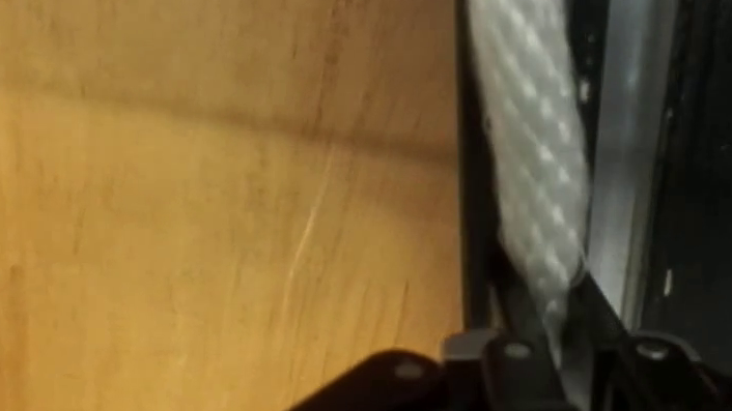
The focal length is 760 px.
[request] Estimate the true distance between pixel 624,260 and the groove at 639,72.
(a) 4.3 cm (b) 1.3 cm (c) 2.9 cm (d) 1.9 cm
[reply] (a) 4.3 cm
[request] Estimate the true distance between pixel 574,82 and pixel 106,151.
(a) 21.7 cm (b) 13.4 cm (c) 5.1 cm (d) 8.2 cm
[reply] (b) 13.4 cm
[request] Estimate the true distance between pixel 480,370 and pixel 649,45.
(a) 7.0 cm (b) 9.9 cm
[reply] (a) 7.0 cm
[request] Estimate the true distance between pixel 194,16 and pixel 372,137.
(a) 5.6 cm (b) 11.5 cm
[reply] (a) 5.6 cm
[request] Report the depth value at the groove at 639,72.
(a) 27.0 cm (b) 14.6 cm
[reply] (b) 14.6 cm
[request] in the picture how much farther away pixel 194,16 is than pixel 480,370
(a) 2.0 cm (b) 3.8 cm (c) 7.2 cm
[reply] (c) 7.2 cm
